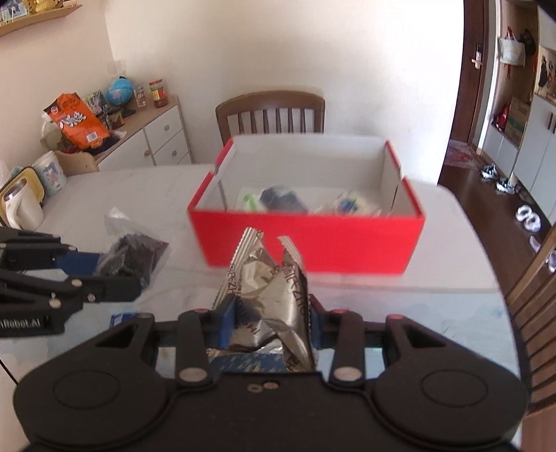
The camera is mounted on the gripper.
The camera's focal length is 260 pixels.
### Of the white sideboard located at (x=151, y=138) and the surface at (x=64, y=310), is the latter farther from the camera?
no

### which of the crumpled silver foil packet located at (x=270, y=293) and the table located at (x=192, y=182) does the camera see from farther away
the table

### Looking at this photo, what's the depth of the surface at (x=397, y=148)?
111 cm

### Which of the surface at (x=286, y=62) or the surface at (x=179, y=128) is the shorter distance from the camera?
the surface at (x=286, y=62)

